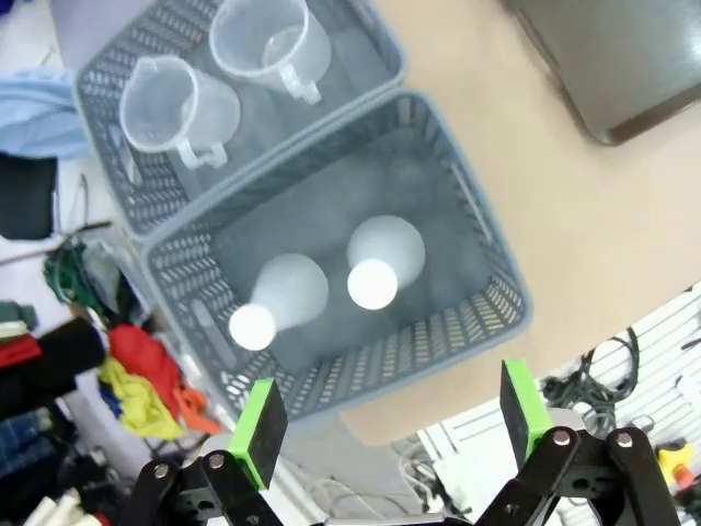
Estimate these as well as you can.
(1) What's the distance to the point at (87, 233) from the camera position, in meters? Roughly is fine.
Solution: The depth is 1.44 meters.
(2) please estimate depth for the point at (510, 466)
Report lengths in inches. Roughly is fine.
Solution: That's 22 inches.
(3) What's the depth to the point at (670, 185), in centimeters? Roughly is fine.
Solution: The camera is 37 centimeters from the point at (670, 185).
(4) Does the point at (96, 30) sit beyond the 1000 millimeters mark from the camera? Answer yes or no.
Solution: Yes.
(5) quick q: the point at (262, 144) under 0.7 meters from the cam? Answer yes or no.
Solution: Yes.
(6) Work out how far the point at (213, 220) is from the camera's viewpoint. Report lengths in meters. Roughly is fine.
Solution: Roughly 0.39 meters.
